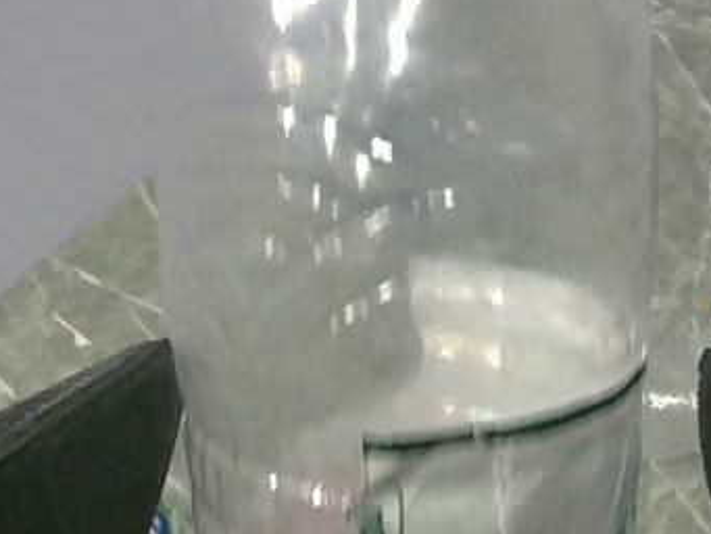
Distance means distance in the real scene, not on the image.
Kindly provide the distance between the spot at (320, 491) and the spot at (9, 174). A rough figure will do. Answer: Around 64 centimeters.
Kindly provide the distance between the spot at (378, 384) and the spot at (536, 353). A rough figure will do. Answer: Around 2 centimeters.
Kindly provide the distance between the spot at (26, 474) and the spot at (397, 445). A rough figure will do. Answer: Around 4 centimeters.
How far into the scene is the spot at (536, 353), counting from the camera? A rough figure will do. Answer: Roughly 11 centimeters.
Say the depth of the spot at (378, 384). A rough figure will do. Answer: It's about 11 centimeters away.
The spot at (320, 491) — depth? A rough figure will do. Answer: Looks like 11 centimeters.
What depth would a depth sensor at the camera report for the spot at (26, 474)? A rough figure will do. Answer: The depth is 10 centimeters.
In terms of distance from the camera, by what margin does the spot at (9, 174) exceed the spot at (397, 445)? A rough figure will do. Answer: 59 centimeters, approximately.
